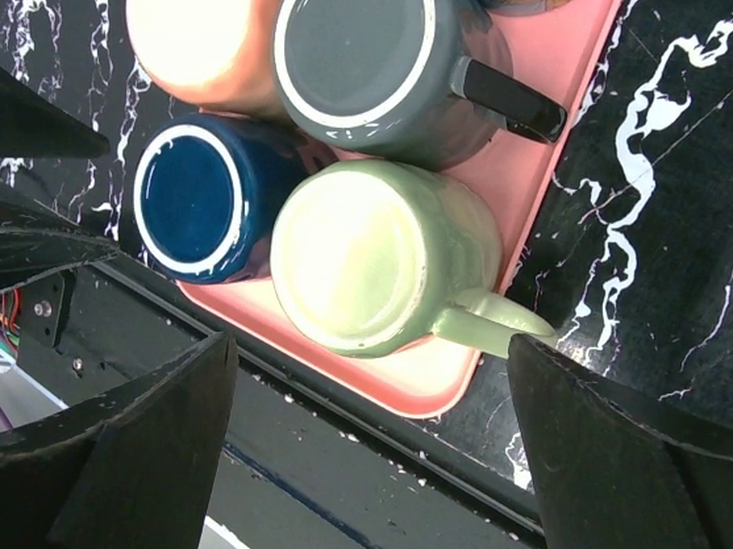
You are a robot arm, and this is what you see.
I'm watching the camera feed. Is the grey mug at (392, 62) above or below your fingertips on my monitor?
Above.
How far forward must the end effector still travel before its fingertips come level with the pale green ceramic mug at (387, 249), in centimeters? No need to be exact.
5 centimeters.
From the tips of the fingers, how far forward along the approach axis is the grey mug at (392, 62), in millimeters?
102 millimeters.
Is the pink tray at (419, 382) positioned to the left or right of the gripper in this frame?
Right.
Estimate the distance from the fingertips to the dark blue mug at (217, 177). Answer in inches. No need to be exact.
5 inches.
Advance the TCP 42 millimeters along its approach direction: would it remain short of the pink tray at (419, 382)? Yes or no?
Yes.
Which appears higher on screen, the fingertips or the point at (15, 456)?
The fingertips.
